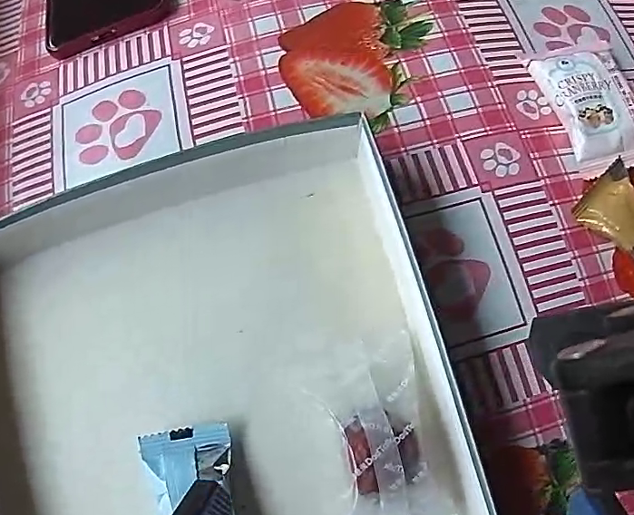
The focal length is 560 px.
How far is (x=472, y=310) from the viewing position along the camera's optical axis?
23.8 cm

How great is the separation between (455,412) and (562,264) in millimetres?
97

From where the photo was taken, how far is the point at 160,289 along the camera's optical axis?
9.52 inches

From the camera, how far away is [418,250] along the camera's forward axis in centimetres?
24.9

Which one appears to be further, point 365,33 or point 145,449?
point 365,33

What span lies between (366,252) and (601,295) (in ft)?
0.366

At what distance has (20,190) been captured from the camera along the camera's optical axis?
0.888 ft

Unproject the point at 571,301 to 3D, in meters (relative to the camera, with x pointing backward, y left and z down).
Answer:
(-0.235, -0.115, 0.018)

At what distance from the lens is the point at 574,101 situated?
0.821ft

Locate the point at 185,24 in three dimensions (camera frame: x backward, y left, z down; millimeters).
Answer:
(-299, 79, -136)

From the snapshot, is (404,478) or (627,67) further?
(627,67)

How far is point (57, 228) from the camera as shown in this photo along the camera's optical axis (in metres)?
0.240

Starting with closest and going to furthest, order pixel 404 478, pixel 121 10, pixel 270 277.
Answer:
pixel 404 478
pixel 270 277
pixel 121 10

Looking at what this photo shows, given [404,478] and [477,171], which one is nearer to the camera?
[404,478]

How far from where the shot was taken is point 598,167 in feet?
0.810

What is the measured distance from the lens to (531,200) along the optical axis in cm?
25.2

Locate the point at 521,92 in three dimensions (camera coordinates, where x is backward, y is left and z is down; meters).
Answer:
(-0.271, -0.103, -0.089)

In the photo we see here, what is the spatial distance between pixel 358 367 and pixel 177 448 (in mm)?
82

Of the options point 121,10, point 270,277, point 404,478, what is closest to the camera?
point 404,478

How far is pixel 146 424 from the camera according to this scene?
22.3 cm

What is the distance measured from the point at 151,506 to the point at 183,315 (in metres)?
0.082

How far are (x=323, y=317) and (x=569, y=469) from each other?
12.6 centimetres

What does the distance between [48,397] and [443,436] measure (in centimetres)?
17.4
